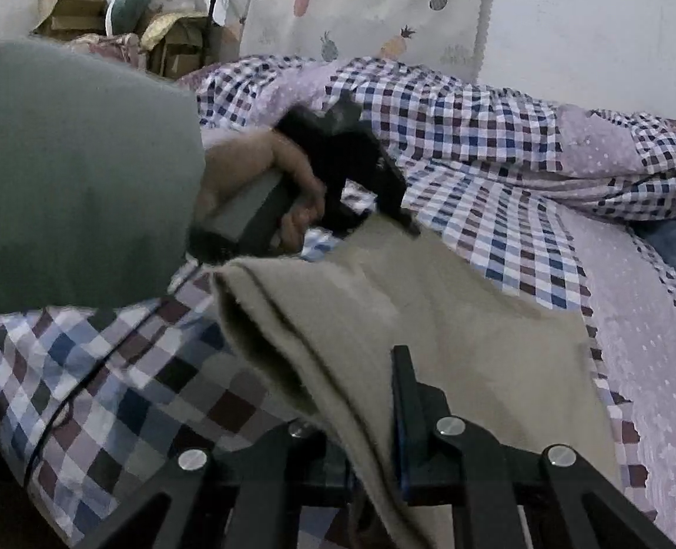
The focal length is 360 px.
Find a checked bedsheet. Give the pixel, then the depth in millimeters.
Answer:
(509, 231), 581 millimeters

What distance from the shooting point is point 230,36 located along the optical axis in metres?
1.433

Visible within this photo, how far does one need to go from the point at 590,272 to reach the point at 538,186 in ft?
1.291

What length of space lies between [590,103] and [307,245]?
1.267 metres

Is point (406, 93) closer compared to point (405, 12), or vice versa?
point (406, 93)

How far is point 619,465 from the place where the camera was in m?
0.184

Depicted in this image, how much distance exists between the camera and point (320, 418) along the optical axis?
0.084m

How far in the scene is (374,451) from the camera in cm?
8.0

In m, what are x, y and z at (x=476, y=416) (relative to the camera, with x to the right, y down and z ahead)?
(0.085, 0.090, 0.204)

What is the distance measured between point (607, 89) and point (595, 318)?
1132 mm

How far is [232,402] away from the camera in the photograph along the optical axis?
0.222 meters

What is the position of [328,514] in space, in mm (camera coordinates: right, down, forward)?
(-8, 130, 166)

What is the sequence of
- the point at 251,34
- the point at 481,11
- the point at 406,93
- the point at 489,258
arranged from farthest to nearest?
the point at 251,34, the point at 481,11, the point at 406,93, the point at 489,258

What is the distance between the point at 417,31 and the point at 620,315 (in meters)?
1.256

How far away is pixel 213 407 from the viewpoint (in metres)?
0.217

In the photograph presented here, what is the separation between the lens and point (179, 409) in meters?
0.210

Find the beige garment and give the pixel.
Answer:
(439,320)

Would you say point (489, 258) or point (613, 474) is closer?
point (613, 474)

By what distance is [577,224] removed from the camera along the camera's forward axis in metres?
0.699
